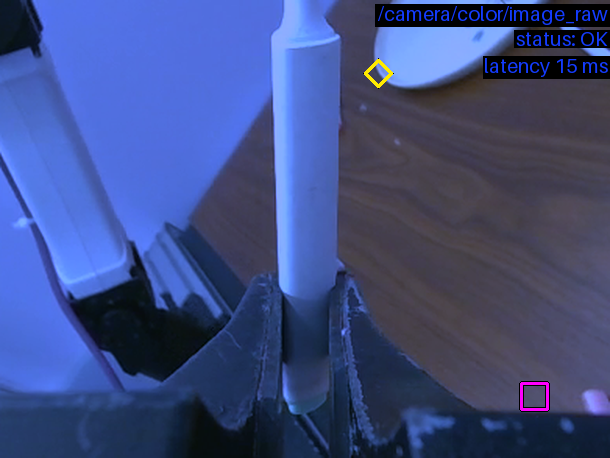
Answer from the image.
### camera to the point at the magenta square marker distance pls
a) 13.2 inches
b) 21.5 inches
a)

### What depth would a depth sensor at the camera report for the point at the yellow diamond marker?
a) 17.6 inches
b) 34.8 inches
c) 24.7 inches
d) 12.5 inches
c)

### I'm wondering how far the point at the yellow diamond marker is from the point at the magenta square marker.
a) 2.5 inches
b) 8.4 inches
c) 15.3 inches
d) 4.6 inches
c)

